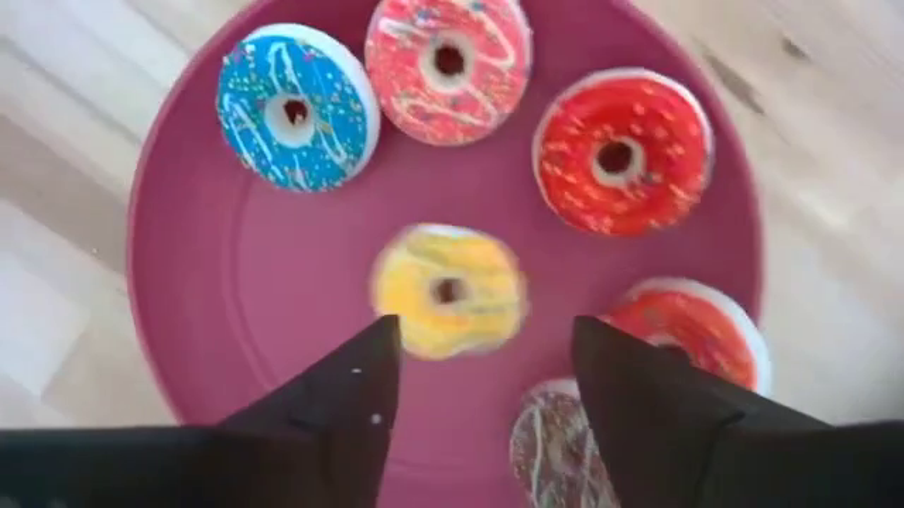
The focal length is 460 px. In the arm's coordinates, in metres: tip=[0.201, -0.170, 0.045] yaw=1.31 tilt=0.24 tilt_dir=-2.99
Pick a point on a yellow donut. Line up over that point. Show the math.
Yellow donut: at (447, 275)
Where the gripper would land: (493, 304)
Error right in the image ≈ -0.015 m
Error up in the image ≈ 0.009 m
Image right, in the arm's axes = (cos(yaw), sin(yaw)) = (cos(1.31), sin(1.31)) = (0.258, 0.966)
Image up, in the arm's axes = (-sin(yaw), cos(yaw)) = (-0.966, 0.258)
Move = error right * image right + error up * image up = -0.015 * (0.258, 0.966) + 0.009 * (-0.966, 0.258) = (-0.013, -0.012) m
Goal = tip + move = (0.201, -0.170) + (-0.013, -0.012) = (0.188, -0.182) m
Length of the move = sqrt((-0.013)^2 + (-0.012)^2) = 0.018 m
Lined up already (within 0.02 m)? 0.018 < 0.02, so yes
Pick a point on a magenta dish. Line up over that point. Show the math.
Magenta dish: at (252, 254)
Where the gripper would land: (493, 304)
Error right in the image ≈ -0.086 m
Error up in the image ≈ 0.011 m
Image right, in the arm's axes = (cos(yaw), sin(yaw)) = (cos(1.31), sin(1.31)) = (0.258, 0.966)
Image up, in the arm's axes = (-sin(yaw), cos(yaw)) = (-0.966, 0.258)
Move = error right * image right + error up * image up = -0.086 * (0.258, 0.966) + 0.011 * (-0.966, 0.258) = (-0.033, -0.080) m
Goal = tip + move = (0.201, -0.170) + (-0.033, -0.080) = (0.168, -0.250) m
Length of the move = sqrt((-0.033)^2 + (-0.080)^2) = 0.087 m
Lined up already (within 0.02 m)? 0.087 >= 0.02, so no
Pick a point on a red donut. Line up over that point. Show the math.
Red donut: at (623, 138)
Where the gripper would land: (493, 304)
Error right in the image ≈ 0.035 m
Error up in the image ≈ 0.049 m
Image right, in the arm's axes = (cos(yaw), sin(yaw)) = (cos(1.31), sin(1.31)) = (0.258, 0.966)
Image up, in the arm's axes = (-sin(yaw), cos(yaw)) = (-0.966, 0.258)
Move = error right * image right + error up * image up = 0.035 * (0.258, 0.966) + 0.049 * (-0.966, 0.258) = (-0.038, 0.046) m
Goal = tip + move = (0.201, -0.170) + (-0.038, 0.046) = (0.163, -0.124) m
Length of the move = sqrt((-0.038)^2 + 0.046^2) = 0.060 m
Lined up already (within 0.02 m)? 0.060 >= 0.02, so no
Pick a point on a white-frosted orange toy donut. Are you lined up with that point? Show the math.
White-frosted orange toy donut: at (447, 48)
Where the gripper would land: (493, 304)
Error right in the image ≈ -0.015 m
Error up in the image ≈ 0.074 m
Image right, in the arm's axes = (cos(yaw), sin(yaw)) = (cos(1.31), sin(1.31)) = (0.258, 0.966)
Image up, in the arm's axes = (-sin(yaw), cos(yaw)) = (-0.966, 0.258)
Move = error right * image right + error up * image up = -0.015 * (0.258, 0.966) + 0.074 * (-0.966, 0.258) = (-0.075, 0.005) m
Goal = tip + move = (0.201, -0.170) + (-0.075, 0.005) = (0.126, -0.165) m
Length of the move = sqrt((-0.075)^2 + 0.005^2) = 0.075 m
Lined up (within 0.02 m)? 0.075 >= 0.02, so no
